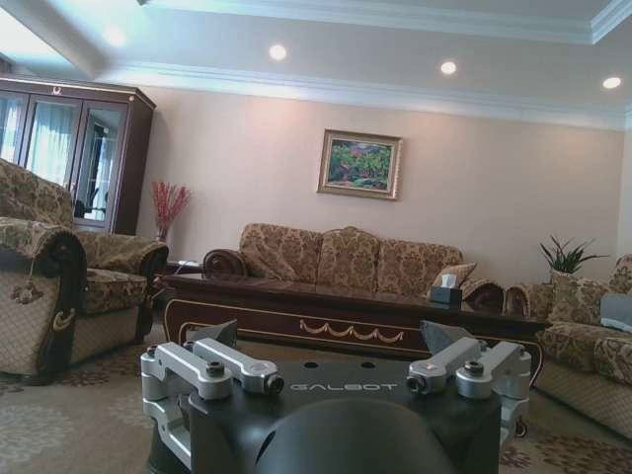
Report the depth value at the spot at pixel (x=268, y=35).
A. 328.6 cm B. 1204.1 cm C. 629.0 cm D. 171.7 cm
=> A.
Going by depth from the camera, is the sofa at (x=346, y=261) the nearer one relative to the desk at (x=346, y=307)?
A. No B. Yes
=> A.
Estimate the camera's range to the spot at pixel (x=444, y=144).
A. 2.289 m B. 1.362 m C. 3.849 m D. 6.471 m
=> C.
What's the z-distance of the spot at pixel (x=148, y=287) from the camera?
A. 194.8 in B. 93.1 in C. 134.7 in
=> B.
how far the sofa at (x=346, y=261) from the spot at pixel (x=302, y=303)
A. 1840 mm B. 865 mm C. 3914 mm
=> A.
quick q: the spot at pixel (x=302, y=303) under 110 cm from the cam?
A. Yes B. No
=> B.
